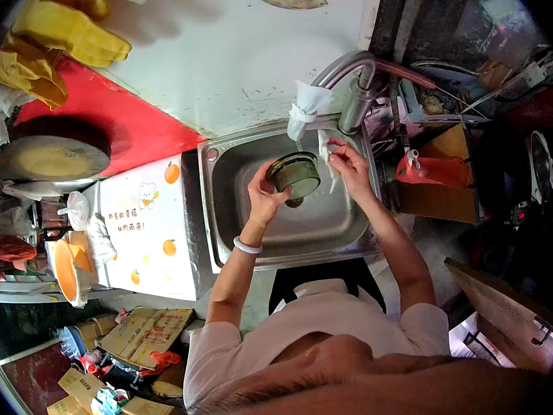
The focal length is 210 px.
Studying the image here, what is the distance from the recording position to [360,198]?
0.362 meters

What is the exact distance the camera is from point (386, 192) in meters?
1.202

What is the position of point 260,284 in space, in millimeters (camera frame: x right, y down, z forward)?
(-100, 495, 1302)

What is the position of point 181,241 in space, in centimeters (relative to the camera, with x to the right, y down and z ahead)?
(-30.1, 10.9, 62.2)

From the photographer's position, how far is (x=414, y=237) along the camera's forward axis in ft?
3.695

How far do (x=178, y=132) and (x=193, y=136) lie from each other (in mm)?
57

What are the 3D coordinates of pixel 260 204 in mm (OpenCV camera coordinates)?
(-29, -5, 398)

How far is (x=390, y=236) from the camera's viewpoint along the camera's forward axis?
0.350 metres

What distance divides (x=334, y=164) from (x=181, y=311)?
5.086ft

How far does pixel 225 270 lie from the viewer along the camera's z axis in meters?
0.407

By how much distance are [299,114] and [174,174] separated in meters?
0.529

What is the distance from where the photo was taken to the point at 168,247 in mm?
629

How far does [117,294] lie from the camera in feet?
4.815

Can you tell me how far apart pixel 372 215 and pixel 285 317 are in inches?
9.26

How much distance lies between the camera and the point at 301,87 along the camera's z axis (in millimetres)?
212

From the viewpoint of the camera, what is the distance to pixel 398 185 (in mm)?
1127
